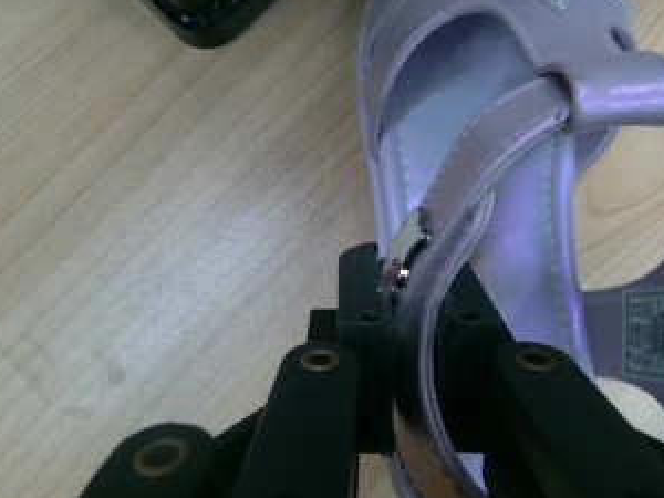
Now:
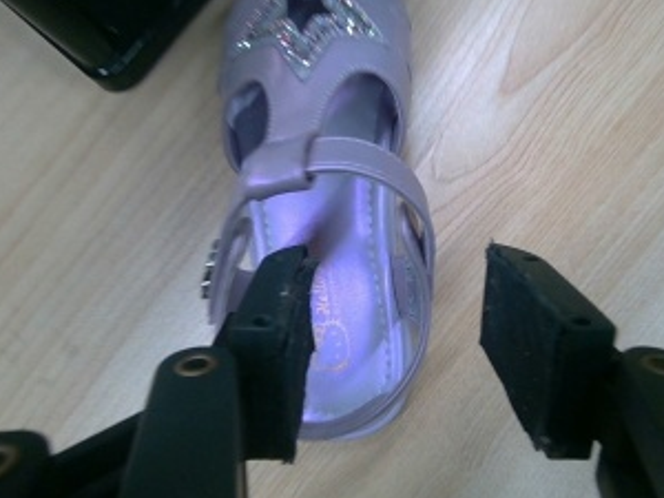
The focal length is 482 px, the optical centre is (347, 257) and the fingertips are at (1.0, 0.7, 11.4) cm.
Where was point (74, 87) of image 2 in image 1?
[142, 32]
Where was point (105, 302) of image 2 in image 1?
[165, 316]
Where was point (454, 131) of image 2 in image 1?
[617, 156]
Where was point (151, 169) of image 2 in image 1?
[240, 151]
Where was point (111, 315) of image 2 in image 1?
[173, 334]
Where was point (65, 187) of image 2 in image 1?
[121, 160]
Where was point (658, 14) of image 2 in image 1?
out of view
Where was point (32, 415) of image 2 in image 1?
[54, 454]
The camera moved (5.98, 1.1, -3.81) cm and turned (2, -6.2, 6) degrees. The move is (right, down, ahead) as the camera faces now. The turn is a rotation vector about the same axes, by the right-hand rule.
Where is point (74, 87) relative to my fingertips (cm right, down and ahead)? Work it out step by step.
Match in image 1: (142, 32)
Lens distortion: small
Without the rotation = (142, 32) rotated by (-2, 6.2, -6) degrees = (184, 79)
Shift in x = 184 - 74 = 110 px
Pixels from centre = 184 - 347 = -163 px
Depth = (focal length * move right - pixels from centre * move ahead) / shift = (482 * 5.98 - (-163) * (-3.81)) / 110 = (2882.36 - 621.03) / 110 = 2261.33 / 110 = 20.6 cm
Right of the camera: about -11.9 cm
Down from the camera: about -7.3 cm
From the fingertips = (right, down, depth) - fingertips = (-11.9, -7.3, 20.6) - (1.0, 0.7, 11.4) = (-12.9, -8.0, 9.2) cm
Is that point where the fingertips would close? no
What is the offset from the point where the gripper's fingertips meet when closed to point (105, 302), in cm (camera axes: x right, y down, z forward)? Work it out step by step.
Match in image 1: (165, 316)
Lens distortion: small
Without the rotation = (165, 316) rotated by (-2, 6.2, -6) degrees = (229, 346)
Shift in x = 229 - 105 = 124 px
Pixels from centre = 229 - 347 = -118 px
Depth = (focal length * move right - pixels from centre * move ahead) / shift = (482 * 5.98 - (-118) * (-3.81)) / 124 = (2882.36 - 449.58) / 124 = 2432.78 / 124 = 19.6 cm
Right of the camera = (x - centre x) * depth / focal length = (105 - 347) * 19.6 / 482 = -9.8 cm
Down from the camera = (y - centre y) * depth / focal length = (302 - 257) * 19.6 / 482 = 1.8 cm
From the fingertips = (right, down, depth) - fingertips = (-9.8, 1.8, 19.6) - (1.0, 0.7, 11.4) = (-10.8, 1.1, 8.2) cm
Is that point where the fingertips would close? no
